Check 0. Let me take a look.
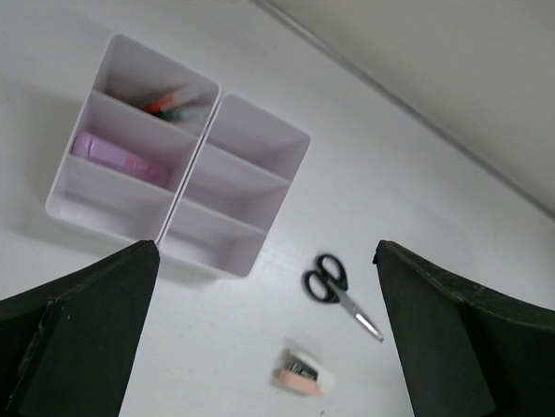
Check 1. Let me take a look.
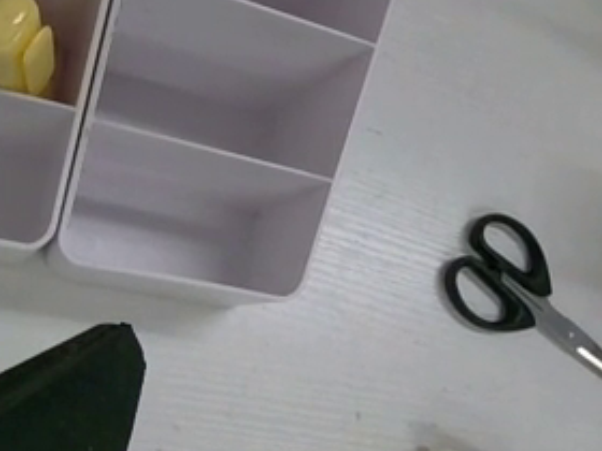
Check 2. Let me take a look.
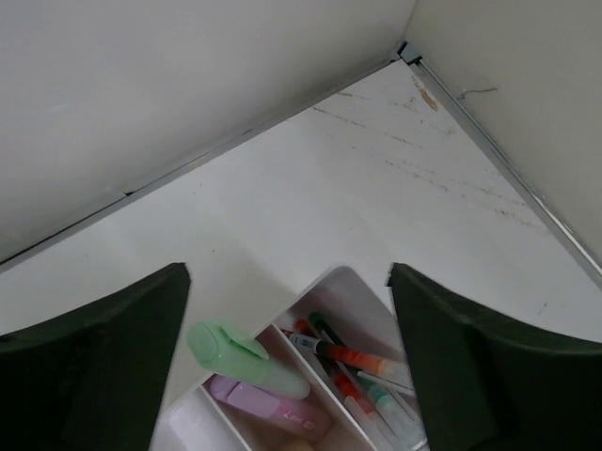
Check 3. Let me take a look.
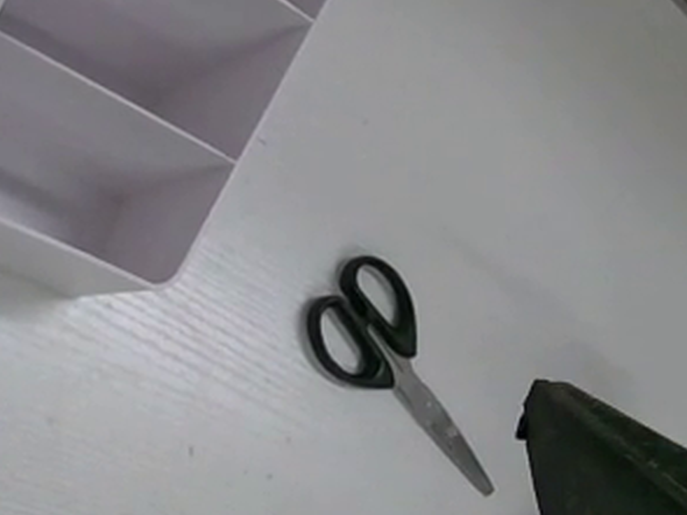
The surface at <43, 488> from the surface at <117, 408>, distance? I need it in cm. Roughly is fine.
4 centimeters
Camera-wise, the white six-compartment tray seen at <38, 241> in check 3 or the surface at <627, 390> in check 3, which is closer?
the white six-compartment tray seen at <38, 241> in check 3
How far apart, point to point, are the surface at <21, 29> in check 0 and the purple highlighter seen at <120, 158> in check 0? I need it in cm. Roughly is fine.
19 centimeters
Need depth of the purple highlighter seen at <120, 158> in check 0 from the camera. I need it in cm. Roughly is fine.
33 centimeters
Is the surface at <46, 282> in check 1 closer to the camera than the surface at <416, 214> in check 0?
yes
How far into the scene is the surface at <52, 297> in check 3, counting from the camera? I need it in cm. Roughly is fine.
36 centimeters
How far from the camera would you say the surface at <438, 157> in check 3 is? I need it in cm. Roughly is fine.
51 centimeters
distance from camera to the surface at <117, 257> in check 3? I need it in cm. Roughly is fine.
36 centimeters
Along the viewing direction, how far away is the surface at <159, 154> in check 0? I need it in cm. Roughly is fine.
37 centimeters
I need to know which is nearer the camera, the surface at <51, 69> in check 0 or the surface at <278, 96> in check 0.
the surface at <51, 69> in check 0
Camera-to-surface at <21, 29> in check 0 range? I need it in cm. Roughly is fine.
38 centimeters
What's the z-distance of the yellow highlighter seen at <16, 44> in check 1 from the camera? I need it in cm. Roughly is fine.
27 centimeters
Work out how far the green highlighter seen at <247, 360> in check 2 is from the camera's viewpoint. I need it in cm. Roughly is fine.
16 centimeters
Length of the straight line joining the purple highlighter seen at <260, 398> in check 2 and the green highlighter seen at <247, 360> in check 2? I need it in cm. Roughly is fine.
6 centimeters
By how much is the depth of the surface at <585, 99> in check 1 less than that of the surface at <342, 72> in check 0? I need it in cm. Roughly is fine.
8 centimeters
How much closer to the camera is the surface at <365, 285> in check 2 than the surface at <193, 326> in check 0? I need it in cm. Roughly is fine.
21 centimeters
